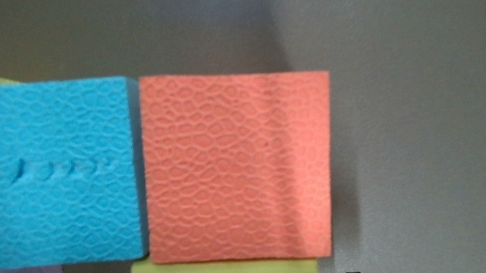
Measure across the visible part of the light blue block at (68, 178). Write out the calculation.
Actual size: about 5.8 cm
Edges: (63, 81), (74, 262)
Size in the image = sqrt((74 - 63)^2 + (262 - 81)^2) = 181 px
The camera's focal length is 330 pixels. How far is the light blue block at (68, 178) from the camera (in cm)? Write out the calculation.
Depth = focal length * actual size / size in the image = 330 * 5.8 / 181 = 10.6 cm
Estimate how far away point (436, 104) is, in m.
0.17
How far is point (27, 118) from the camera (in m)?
0.10
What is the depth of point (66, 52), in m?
0.16
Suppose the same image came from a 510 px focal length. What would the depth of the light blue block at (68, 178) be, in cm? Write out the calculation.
Depth = focal length * actual size / size in the image = 510 * 5.8 / 181 = 16.3 cm
